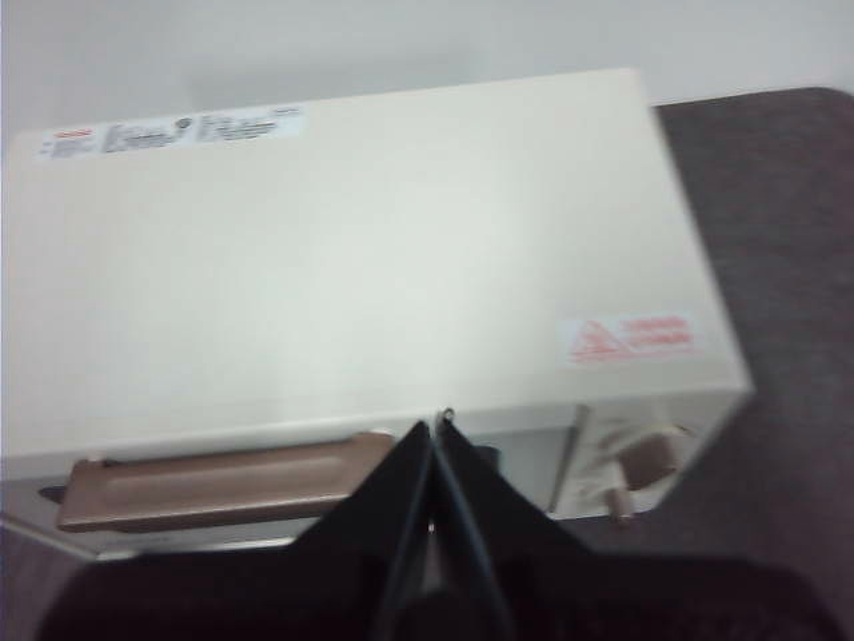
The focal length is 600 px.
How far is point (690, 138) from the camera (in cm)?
60.8
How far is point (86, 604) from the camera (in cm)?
5.3
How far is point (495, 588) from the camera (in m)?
0.07
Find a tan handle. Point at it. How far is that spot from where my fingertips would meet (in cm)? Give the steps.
Where the fingertips would meet: pixel (436, 434), depth ≈ 13.4 cm
Tan handle: pixel (286, 481), depth ≈ 24.5 cm
Ahead = object depth − fingertip depth = 24.5 − 13.4 = 11.1 cm
Right of the fingertips ≈ -6.1 cm
Down from the fingertips ≈ 4.0 cm
Total distance = √(ahead² + right² + down²) = √(11.1² + (-6.1)² + 4.0²) = 13.3 cm
